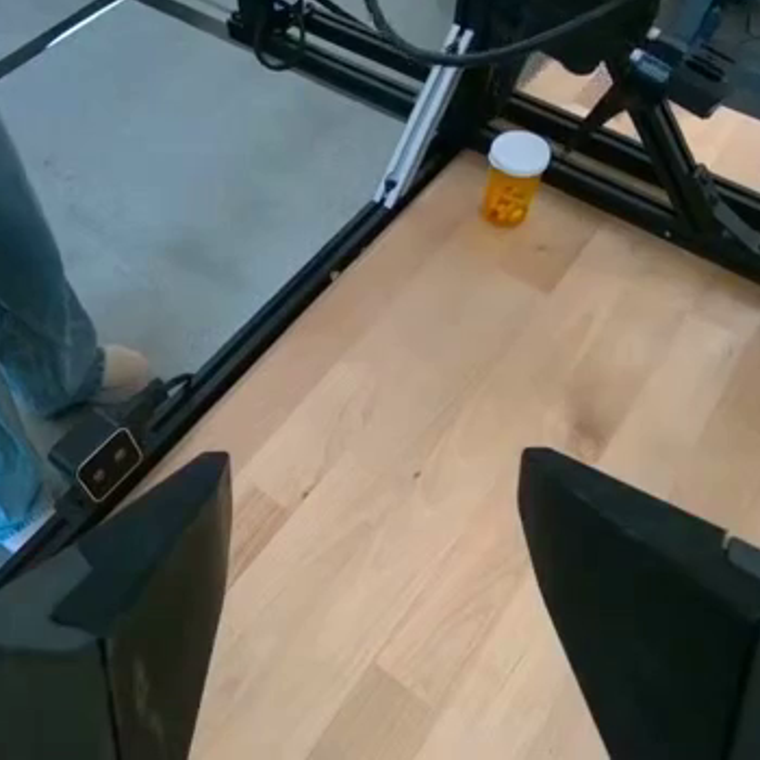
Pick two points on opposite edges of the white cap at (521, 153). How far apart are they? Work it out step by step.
Real size: about 4.4 cm
Edge pixels: (496, 141), (547, 167)
Apparent size = sqrt((547 - 496)^2 + (167 - 141)^2) = 57 px
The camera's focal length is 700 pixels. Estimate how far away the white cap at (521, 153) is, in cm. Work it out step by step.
Distance from the camera = focal length * real size / apparent size = 700 * 4.4 / 57 = 54.0 cm
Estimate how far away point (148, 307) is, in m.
1.546
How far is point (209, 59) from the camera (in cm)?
203.6
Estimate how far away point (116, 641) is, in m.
0.060
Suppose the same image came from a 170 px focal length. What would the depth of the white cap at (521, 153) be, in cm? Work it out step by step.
Distance from the camera = focal length * real size / apparent size = 170 * 4.4 / 57 = 13.1 cm
